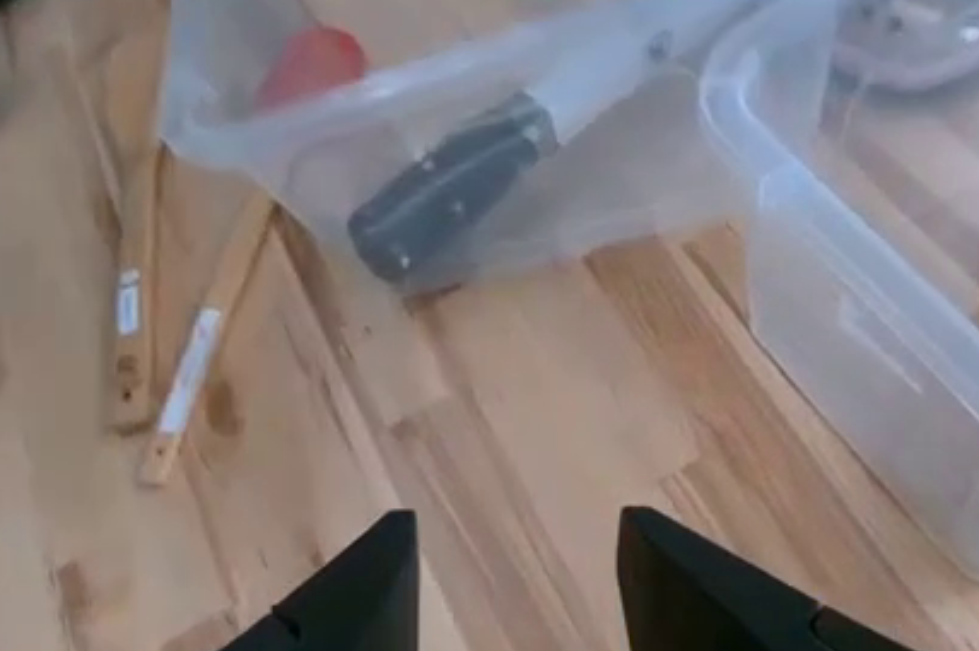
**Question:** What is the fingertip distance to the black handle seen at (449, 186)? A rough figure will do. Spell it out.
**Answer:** two hundred forty-four millimetres

